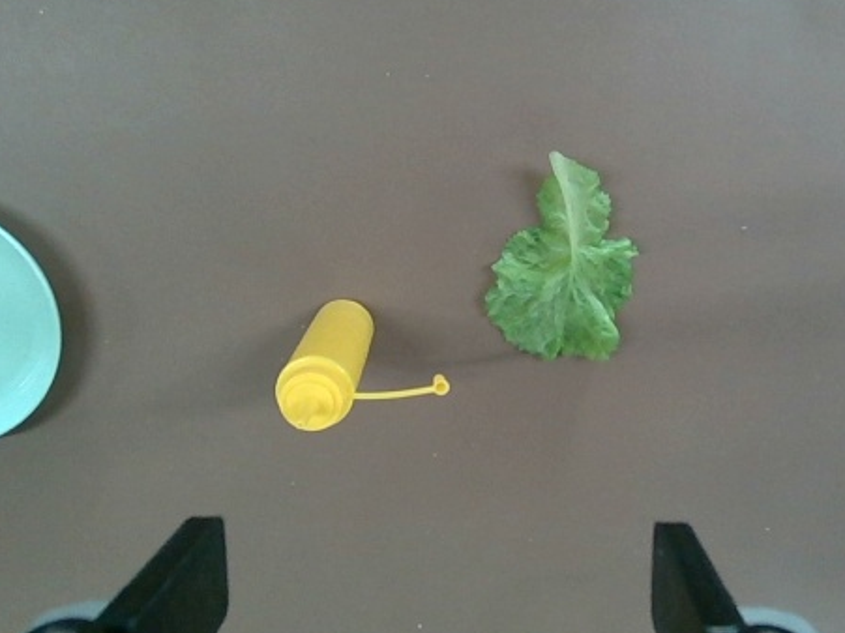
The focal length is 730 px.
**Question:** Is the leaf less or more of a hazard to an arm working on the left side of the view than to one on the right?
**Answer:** less

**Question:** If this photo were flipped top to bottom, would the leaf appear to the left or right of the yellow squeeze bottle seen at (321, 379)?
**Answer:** right

